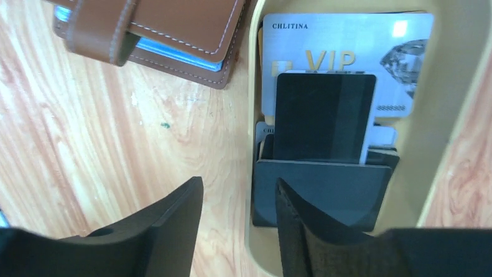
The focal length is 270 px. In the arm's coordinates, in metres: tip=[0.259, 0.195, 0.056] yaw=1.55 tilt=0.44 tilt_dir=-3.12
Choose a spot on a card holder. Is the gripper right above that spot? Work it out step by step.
Card holder: at (197, 28)
Going straight down, the gripper lands at: (239, 151)
Gap right in the image: about -0.017 m
Gap up in the image: about 0.079 m
Image right, in the arm's axes = (cos(yaw), sin(yaw)) = (cos(1.55), sin(1.55)) = (0.021, 1.000)
Image up, in the arm's axes = (-sin(yaw), cos(yaw)) = (-1.000, 0.021)
Move = gap right * image right + gap up * image up = -0.017 * (0.021, 1.000) + 0.079 * (-1.000, 0.021) = (-0.079, -0.015) m
Goal = tip + move = (0.259, 0.195) + (-0.079, -0.015) = (0.180, 0.180) m
Length of the move = sqrt((-0.079)^2 + (-0.015)^2) = 0.080 m
Lined up (within 0.02 m)? 0.080 >= 0.02, so no
